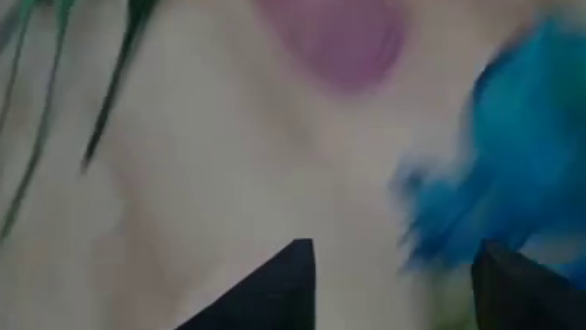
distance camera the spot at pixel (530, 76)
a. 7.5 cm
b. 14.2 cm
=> b
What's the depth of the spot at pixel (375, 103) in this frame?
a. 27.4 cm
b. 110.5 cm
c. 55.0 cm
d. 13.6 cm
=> a
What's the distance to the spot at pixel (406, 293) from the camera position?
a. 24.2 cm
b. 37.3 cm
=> a
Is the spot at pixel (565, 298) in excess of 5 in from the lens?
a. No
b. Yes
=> a
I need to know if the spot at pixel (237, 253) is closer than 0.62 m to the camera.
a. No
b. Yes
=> b
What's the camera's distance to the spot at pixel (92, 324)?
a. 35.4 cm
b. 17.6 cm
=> a
